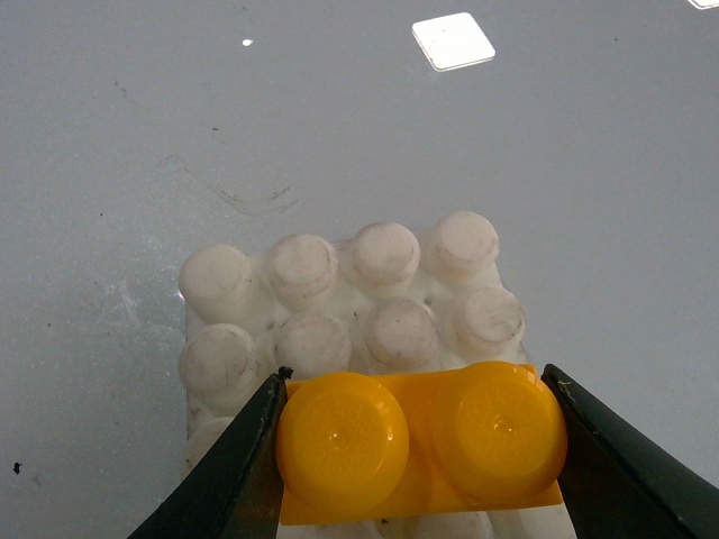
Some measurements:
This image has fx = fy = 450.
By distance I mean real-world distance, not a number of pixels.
Between the spot at pixel (210,281) and the spot at pixel (482,451), the distance is 11 centimetres.
Relative to the camera, the spot at pixel (553,498) sits at a depth of 9 centimetres.
Depth comparison of the spot at pixel (17,81) and the spot at pixel (210,281): the farther is the spot at pixel (17,81).
